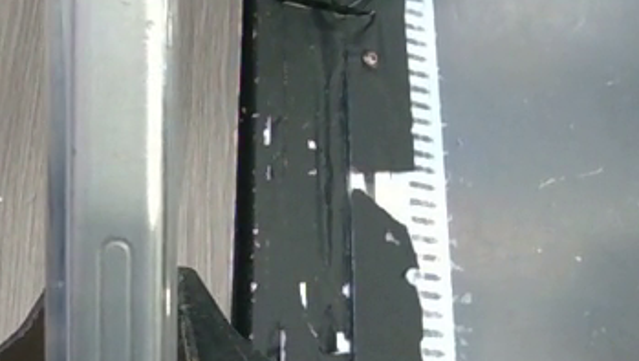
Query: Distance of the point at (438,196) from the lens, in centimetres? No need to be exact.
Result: It's about 51 centimetres away.
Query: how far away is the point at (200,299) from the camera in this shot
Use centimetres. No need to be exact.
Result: Close to 12 centimetres.
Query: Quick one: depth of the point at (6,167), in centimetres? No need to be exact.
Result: Its depth is about 38 centimetres.
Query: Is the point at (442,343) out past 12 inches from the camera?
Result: Yes
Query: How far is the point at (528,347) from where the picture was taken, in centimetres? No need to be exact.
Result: 50 centimetres, roughly.
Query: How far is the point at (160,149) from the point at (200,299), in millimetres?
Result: Straight line: 62 millimetres.
